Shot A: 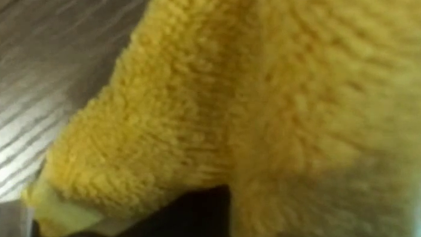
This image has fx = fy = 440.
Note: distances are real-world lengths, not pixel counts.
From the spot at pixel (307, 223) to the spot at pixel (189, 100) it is 39 mm.
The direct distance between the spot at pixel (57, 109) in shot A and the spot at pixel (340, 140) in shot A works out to 82 mm.
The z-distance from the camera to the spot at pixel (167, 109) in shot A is 107 mm.
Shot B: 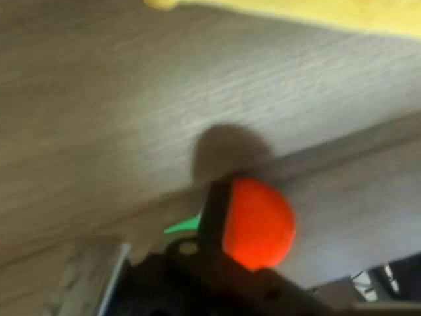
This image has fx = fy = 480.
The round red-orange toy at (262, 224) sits 257 mm from the camera.
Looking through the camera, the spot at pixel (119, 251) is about 118 mm away.
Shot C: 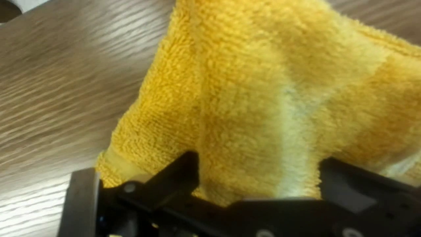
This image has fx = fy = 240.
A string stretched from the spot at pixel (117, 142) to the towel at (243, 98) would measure 81 mm.
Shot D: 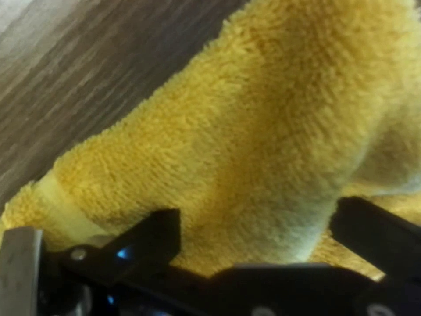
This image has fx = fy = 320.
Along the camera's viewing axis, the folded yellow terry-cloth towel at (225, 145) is 118 mm out.
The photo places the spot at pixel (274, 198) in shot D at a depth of 119 mm.
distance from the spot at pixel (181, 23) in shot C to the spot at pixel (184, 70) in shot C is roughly 25 mm
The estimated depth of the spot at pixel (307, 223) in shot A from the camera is 93 mm.
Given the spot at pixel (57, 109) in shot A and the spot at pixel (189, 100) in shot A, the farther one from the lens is the spot at pixel (57, 109) in shot A.
